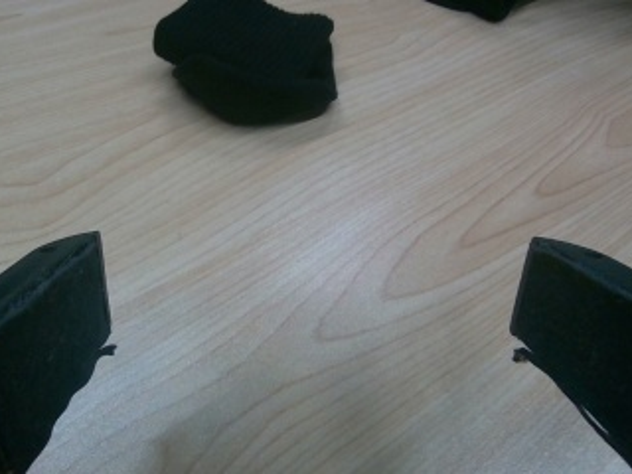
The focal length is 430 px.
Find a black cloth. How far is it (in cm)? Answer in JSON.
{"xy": [247, 52], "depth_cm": 19.8}
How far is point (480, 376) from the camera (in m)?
0.129
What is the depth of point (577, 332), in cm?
7.6
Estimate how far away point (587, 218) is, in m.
0.171
